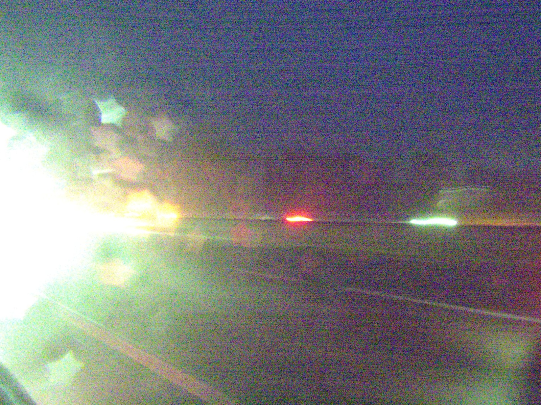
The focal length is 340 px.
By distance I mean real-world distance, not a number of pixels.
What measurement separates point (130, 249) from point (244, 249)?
14.0ft

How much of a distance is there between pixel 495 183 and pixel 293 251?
1519 centimetres

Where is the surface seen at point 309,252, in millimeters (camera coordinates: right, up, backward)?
(1261, -1578, -10909)

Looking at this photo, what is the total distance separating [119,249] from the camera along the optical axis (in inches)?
471

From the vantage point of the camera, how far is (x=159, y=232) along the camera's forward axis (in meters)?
18.4

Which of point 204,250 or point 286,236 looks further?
point 286,236

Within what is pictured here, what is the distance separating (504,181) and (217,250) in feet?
56.7

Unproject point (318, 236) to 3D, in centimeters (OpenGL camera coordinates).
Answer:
(168, -116, -1198)

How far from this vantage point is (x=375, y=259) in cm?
1009

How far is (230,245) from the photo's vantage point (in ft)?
42.5

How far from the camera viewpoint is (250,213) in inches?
3020

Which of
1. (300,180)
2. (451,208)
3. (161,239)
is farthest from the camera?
(300,180)

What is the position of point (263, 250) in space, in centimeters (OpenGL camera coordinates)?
(-24, -158, -1135)

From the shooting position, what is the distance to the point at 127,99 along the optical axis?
4.08 feet

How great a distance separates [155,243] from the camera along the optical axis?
1385cm

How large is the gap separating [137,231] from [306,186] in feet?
180

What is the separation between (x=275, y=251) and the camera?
1090cm

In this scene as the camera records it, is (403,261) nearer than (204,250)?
Yes

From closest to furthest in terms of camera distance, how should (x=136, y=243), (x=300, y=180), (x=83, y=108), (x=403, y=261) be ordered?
(x=83, y=108)
(x=403, y=261)
(x=136, y=243)
(x=300, y=180)

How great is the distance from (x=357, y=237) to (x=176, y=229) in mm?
10185

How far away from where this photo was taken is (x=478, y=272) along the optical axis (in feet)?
28.8

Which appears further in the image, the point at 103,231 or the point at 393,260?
the point at 103,231

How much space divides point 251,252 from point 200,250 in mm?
1834
